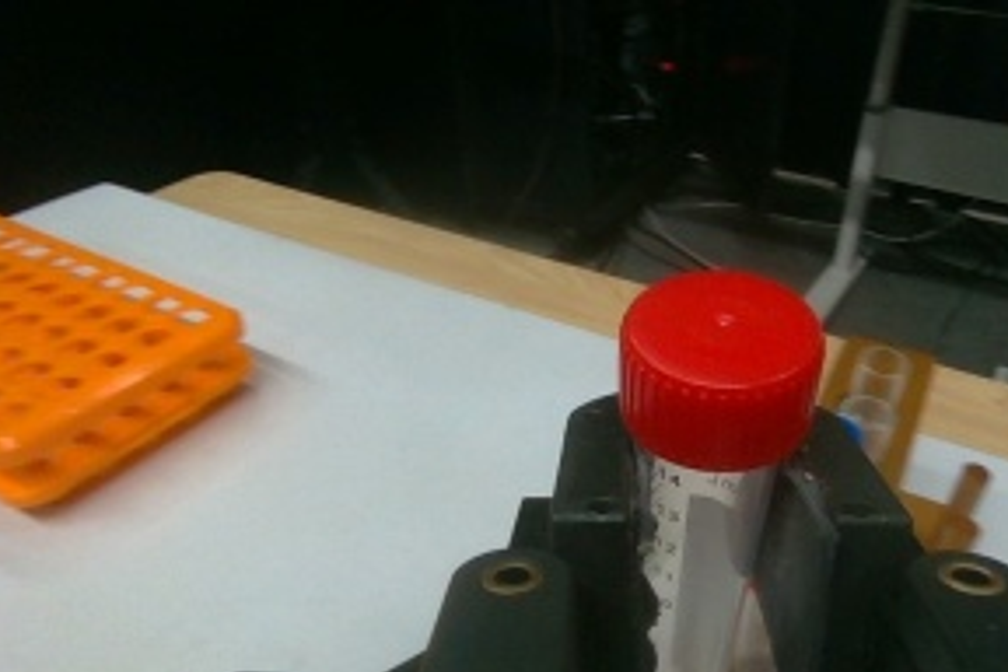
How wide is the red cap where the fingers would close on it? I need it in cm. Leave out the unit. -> 2.0
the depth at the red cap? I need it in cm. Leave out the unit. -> 8.1
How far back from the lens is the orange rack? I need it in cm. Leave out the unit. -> 34.7
